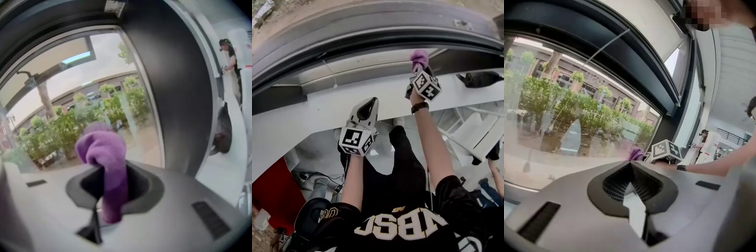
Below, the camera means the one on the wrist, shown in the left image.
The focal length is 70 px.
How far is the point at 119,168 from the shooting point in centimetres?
8.7

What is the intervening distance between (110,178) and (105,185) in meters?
0.01

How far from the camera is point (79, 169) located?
0.07 metres

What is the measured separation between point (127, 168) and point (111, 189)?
3.6 centimetres

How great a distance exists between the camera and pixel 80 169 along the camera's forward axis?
0.210 feet

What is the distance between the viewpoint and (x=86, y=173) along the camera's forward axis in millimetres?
58

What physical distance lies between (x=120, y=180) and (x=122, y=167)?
17mm

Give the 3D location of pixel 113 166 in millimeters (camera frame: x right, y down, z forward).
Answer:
(-15, 52, 85)

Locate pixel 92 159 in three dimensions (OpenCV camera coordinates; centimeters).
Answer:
(-4.3, 4.4, 8.5)

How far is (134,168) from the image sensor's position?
80mm

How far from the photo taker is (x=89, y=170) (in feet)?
0.21

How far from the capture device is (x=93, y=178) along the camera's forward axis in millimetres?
65

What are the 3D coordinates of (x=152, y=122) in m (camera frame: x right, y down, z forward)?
(0.070, -0.008, 0.191)

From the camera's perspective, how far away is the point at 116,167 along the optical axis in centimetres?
8.6

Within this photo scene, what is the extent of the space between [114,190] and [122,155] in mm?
49

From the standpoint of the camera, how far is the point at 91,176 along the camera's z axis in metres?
0.06
